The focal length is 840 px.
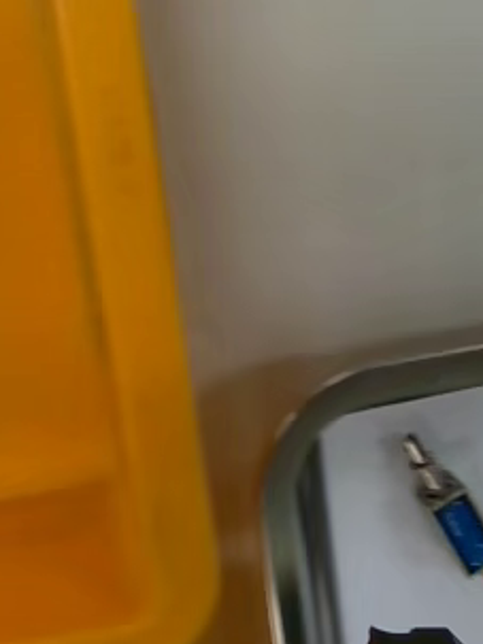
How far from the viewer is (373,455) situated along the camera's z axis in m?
0.279

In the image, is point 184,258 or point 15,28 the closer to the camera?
point 15,28

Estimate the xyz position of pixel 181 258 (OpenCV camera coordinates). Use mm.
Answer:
(-18, -19, 250)

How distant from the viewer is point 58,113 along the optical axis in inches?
9.05

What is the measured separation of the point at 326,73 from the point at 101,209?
0.324ft

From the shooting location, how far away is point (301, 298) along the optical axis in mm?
260

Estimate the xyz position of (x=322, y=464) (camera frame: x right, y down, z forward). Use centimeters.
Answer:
(2.6, 4.6, 27.6)

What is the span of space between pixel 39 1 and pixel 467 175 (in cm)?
13.6

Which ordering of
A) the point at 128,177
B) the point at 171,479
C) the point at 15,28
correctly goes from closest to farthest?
1. the point at 128,177
2. the point at 171,479
3. the point at 15,28

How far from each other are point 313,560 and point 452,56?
165 mm

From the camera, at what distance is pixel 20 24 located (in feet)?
0.725

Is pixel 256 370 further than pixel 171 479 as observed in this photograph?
Yes

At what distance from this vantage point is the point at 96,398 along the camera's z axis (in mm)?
258

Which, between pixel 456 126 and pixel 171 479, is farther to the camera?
pixel 456 126

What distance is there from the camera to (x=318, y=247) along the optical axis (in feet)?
0.840

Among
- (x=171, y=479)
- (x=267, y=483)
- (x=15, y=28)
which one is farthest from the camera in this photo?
(x=267, y=483)

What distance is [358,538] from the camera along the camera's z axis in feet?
0.941

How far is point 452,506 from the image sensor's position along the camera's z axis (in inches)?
10.87

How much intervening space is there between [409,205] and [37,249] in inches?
4.44

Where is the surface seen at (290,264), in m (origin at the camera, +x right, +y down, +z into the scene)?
(0.015, -0.018, 0.256)

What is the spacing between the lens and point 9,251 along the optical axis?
9.42 inches

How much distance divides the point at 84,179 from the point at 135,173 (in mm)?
11

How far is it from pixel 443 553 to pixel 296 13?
18.4 cm
